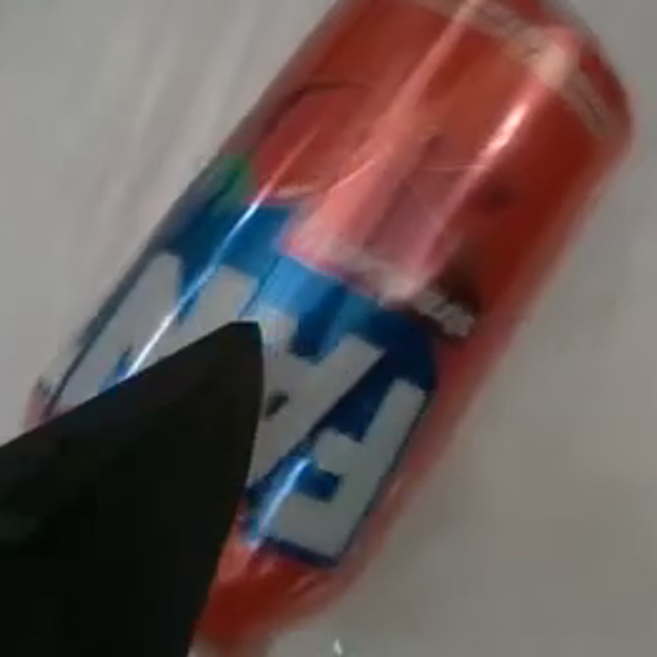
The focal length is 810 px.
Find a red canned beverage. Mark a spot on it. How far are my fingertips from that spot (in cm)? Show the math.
Where the fingertips would meet: at (501, 355), depth ~ 11.0 cm
Red canned beverage: at (364, 231), depth ~ 13.6 cm
Forward = object depth - fingertip depth = 13.6 - 11.0 = 2.6 cm
Right of the fingertips ~ -2.0 cm
Down from the fingertips ~ -1.6 cm
Straight-line distance = sqrt(forward**2 + right**2 + down**2) = sqrt(2.6**2 + (-2.0)**2 + (-1.6)**2) = 3.6 cm
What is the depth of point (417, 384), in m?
0.139
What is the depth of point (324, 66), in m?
0.149
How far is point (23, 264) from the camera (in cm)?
19.4
